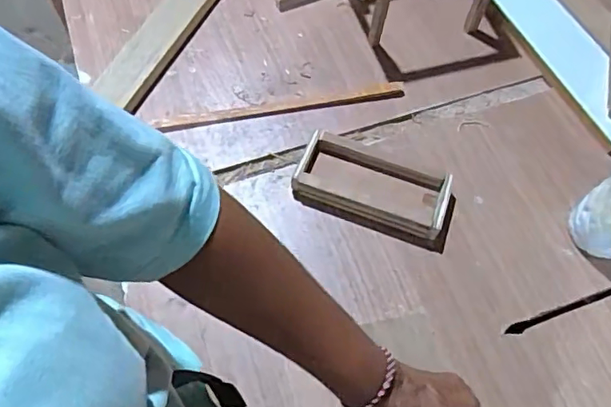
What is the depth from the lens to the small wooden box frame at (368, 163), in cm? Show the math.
Edges: (300, 159), (446, 210)
Physical size across the view: about 16.6 cm
Apparent size = sqrt((446 - 300)^2 + (210 - 159)^2) = 155 px
Focal length: about 550 px
Depth = focal length * physical size / apparent size = 550 * 16.6 / 155 = 58.9 cm
